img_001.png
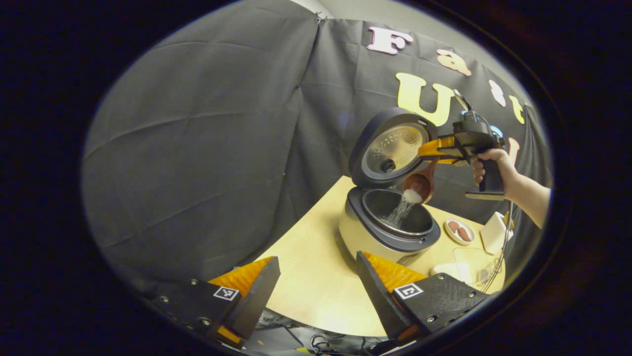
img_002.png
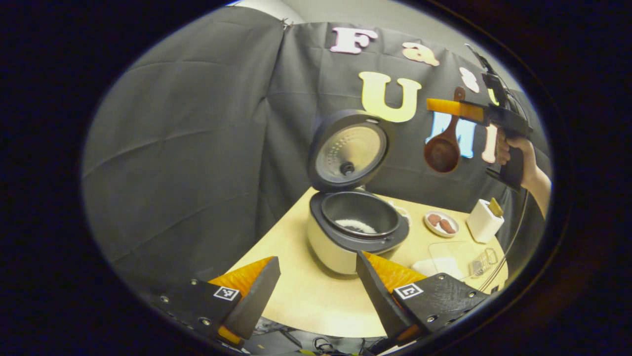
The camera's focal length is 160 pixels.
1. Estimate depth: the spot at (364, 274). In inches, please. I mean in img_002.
Approximately 4.3 inches.
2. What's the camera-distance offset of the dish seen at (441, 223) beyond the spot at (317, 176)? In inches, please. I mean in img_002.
Approximately 6.3 inches.
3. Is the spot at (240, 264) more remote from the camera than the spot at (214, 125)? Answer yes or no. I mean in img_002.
No.
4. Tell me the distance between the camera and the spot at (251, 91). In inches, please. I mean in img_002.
Approximately 25.4 inches.
